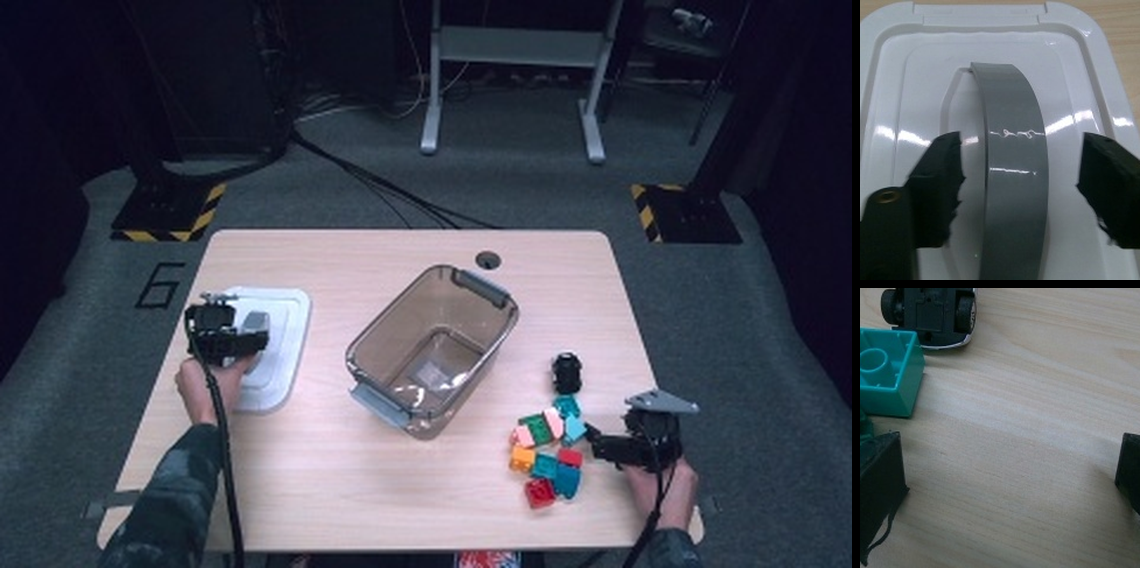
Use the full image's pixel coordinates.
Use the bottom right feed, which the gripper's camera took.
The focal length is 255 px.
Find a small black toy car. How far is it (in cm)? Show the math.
Location: (931, 310)
Opposite edges: (883, 318), (974, 318)
Apparent size = 974 - 883 = 91 px
Actual size ≈ 4.4 cm
Distance from the camera = focal length * actual size / apparent size = 255 * 4.4 / 91 = 12.3 cm
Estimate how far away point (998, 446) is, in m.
0.109
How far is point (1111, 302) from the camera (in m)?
0.154
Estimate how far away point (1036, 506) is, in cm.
9.7
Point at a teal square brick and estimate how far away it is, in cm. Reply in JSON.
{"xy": [878, 372], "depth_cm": 10.1}
